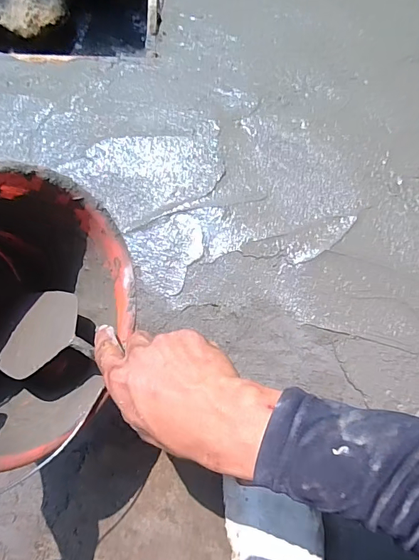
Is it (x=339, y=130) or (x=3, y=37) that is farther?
(x=3, y=37)

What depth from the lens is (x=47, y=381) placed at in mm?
427

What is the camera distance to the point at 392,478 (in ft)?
0.748

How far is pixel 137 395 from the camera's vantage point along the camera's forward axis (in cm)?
29.3

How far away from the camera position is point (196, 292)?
639 mm

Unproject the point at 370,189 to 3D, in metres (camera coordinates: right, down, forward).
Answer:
(0.255, -0.141, 0.677)

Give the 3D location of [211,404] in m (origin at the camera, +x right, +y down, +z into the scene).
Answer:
(0.001, 0.082, 0.269)

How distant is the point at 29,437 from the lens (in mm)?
358

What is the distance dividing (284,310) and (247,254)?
10.4cm

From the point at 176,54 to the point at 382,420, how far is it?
717 mm

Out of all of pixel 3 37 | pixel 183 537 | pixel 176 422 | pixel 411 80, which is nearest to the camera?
pixel 176 422

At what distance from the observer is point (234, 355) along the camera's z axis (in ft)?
2.034

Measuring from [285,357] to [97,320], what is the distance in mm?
310

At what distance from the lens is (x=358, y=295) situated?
0.635m

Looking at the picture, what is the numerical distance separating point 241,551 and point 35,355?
38.3 centimetres

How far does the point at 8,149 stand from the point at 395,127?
642 millimetres

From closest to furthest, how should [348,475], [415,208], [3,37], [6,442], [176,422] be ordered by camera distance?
[348,475]
[176,422]
[6,442]
[415,208]
[3,37]

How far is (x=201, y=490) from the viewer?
579 mm

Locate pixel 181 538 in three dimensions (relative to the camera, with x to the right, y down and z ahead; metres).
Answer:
(-0.041, 0.369, 0.574)

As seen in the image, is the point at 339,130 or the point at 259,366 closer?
the point at 259,366

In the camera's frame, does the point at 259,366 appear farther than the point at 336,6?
No

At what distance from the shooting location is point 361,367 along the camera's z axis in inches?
24.26

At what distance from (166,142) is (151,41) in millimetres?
215
